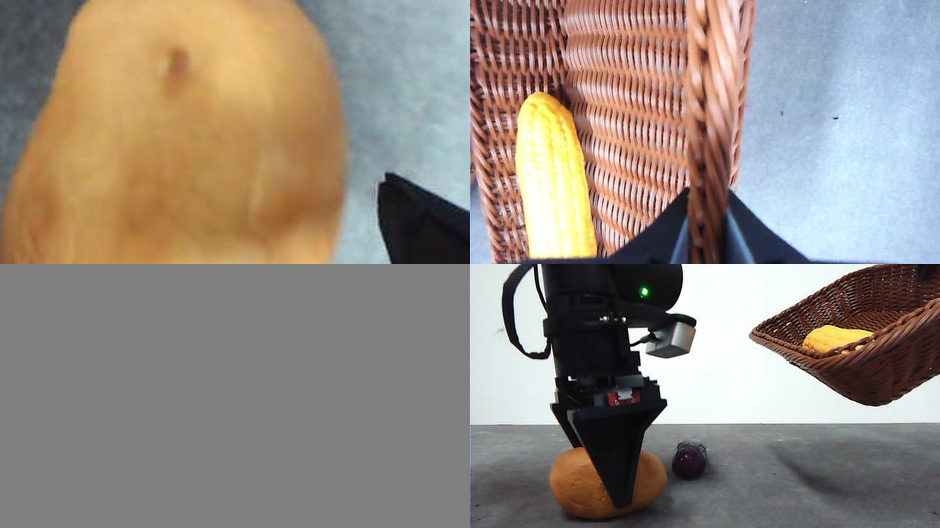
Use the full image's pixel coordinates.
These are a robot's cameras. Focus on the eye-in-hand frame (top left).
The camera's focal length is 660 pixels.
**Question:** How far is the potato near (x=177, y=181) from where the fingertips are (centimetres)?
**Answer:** Approximately 3.6 cm

